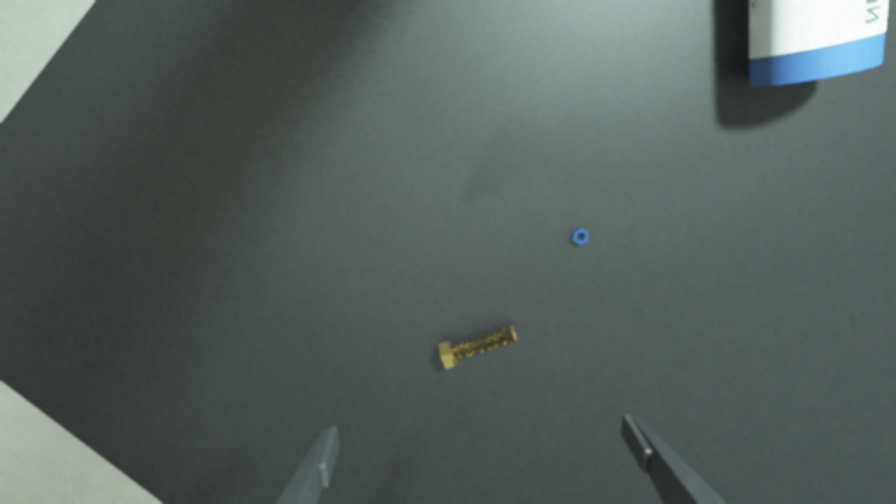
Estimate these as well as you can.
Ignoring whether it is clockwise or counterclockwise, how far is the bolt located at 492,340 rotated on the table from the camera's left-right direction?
22 degrees.
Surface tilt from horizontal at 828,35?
23 degrees.
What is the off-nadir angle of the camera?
20 degrees.
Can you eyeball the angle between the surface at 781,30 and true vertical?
29 degrees.
